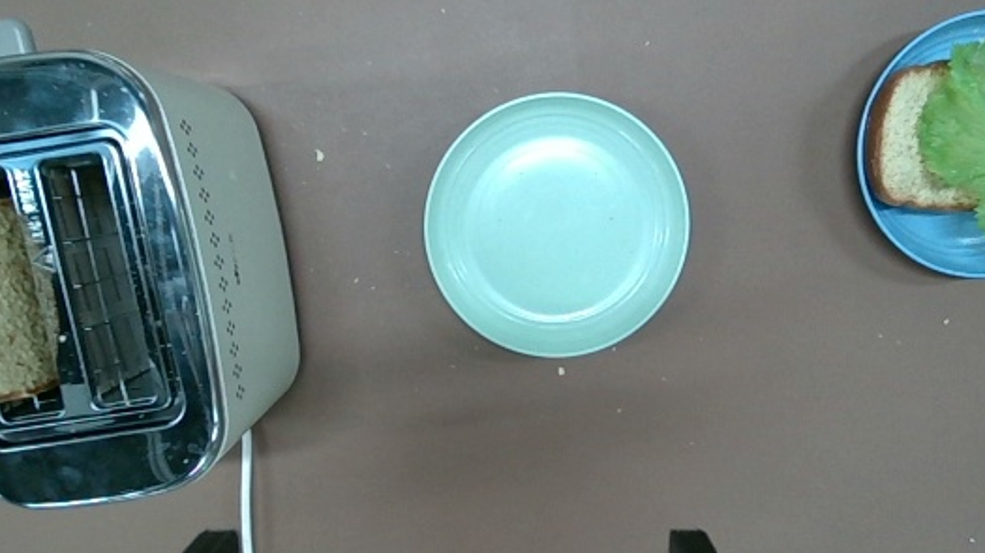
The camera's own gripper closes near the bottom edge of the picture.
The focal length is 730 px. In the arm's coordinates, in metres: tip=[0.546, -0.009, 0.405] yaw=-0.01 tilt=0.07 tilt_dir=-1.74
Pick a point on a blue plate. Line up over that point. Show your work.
Blue plate: at (558, 205)
Where the gripper would land: (496, 266)
Error right in the picture: about 0.049 m
Error up in the picture: about 0.046 m
Picture right, in the arm's axes = (cos(yaw), sin(yaw)) = (cos(-0.01), sin(-0.01)) = (1.000, -0.010)
Picture up, in the arm's axes = (-sin(yaw), cos(yaw)) = (0.010, 1.000)
Move = error right * picture right + error up * picture up = 0.049 * (1.000, -0.010) + 0.046 * (0.010, 1.000) = (0.049, 0.046) m
Target = tip + move = (0.546, -0.009) + (0.049, 0.046) = (0.595, 0.037) m
Length of the move = sqrt(0.049^2 + 0.046^2) = 0.067 m
Lined up already (within 0.02 m)? 0.067 >= 0.02, so no
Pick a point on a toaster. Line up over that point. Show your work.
Toaster: at (132, 169)
Where the gripper would land: (496, 266)
Error right in the picture: about -0.186 m
Error up in the picture: about 0.083 m
Picture right, in the arm's axes = (cos(yaw), sin(yaw)) = (cos(-0.01), sin(-0.01)) = (1.000, -0.010)
Picture up, in the arm's axes = (-sin(yaw), cos(yaw)) = (0.010, 1.000)
Move = error right * picture right + error up * picture up = -0.186 * (1.000, -0.010) + 0.083 * (0.010, 1.000) = (-0.185, 0.085) m
Target = tip + move = (0.546, -0.009) + (-0.185, 0.085) = (0.361, 0.076) m
Length of the move = sqrt((-0.185)^2 + 0.085^2) = 0.204 m
Lined up already (within 0.02 m)? 0.204 >= 0.02, so no
